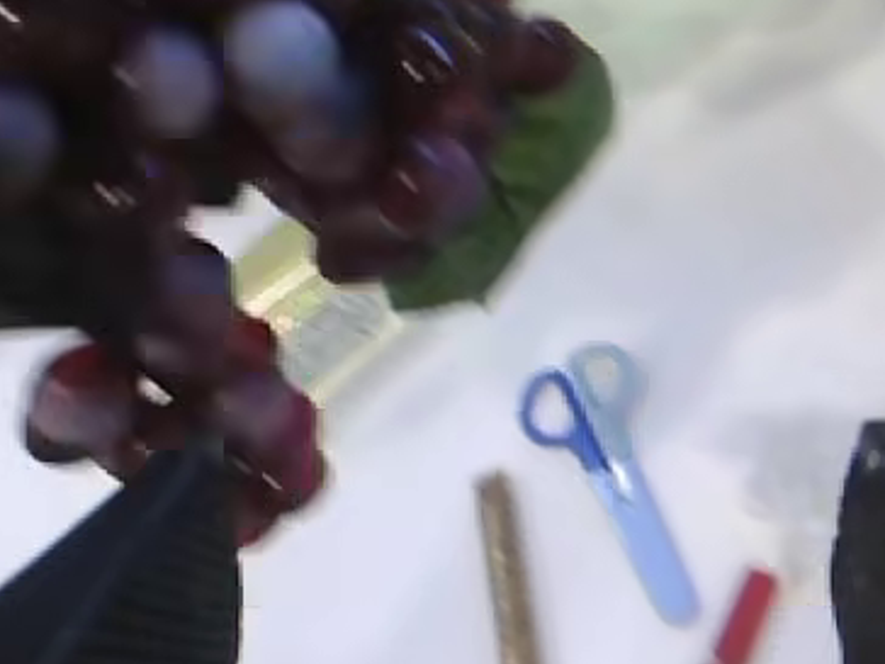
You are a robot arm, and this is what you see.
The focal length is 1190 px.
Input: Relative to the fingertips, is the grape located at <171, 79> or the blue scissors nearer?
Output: The grape.
